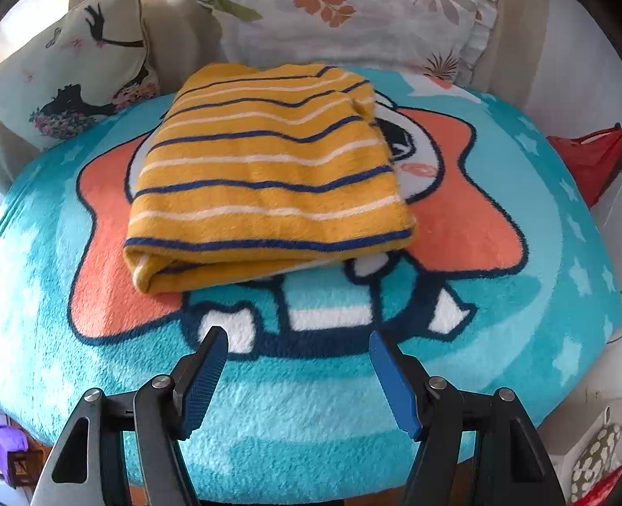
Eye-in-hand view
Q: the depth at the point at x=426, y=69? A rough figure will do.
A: 33cm
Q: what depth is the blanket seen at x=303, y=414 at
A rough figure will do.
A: 13cm
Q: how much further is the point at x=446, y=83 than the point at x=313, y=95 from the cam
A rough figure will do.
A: 16cm
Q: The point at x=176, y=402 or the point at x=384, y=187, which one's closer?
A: the point at x=176, y=402
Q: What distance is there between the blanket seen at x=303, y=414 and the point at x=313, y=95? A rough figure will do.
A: 22cm
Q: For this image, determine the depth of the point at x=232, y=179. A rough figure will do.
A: 15cm
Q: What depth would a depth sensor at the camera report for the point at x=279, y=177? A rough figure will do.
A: 16cm
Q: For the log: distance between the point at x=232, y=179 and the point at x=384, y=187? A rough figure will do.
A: 9cm
